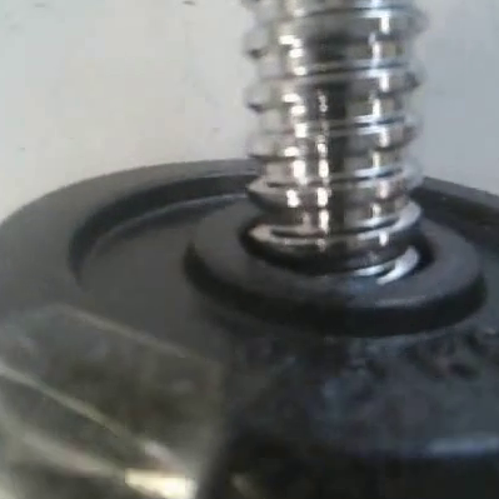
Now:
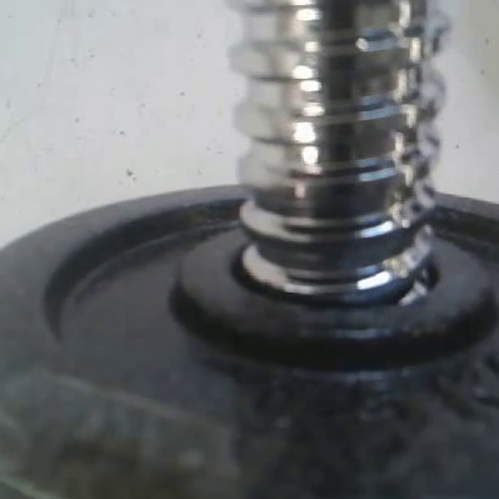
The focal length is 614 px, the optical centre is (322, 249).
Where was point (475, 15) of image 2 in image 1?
out of view
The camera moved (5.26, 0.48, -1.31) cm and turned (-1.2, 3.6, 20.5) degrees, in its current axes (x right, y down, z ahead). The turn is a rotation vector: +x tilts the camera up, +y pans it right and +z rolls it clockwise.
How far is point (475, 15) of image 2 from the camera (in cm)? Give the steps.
Same point in image 1: out of view, so can't triangulate
Depth by eye: about 18.6 cm
